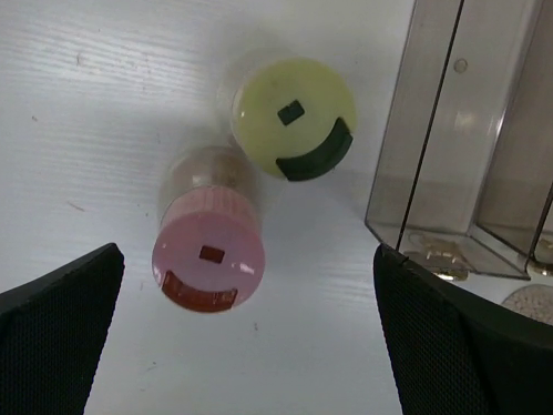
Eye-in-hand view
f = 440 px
Q1. Is the separation between the yellow-green-capped jar at pixel (294,117) and the camera under 20 cm? Answer in JSON.
A1. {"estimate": true}

Q2. the depth at pixel (381,264)? In centimetres, please. Answer in JSON.
A2. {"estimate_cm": 13.6}

Q3. Camera distance of pixel (141,412)? In centimetres, please. Answer in JSON.
A3. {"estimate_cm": 31.8}

Q4. Say the depth of pixel (315,73). In centimetres, please. Answer in JSON.
A4. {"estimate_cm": 16.0}

Q5. If I'm looking through this camera, how far away is pixel (323,391)? In centimetres, please. Answer in JSON.
A5. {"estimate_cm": 33.2}

Q6. Depth estimate for pixel (80,347), please. In centimetres, please. Answer in JSON.
A6. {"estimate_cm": 11.6}

Q7. i need the depth for pixel (272,282)
In centimetres, please. Answer in JSON.
A7. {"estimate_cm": 30.0}

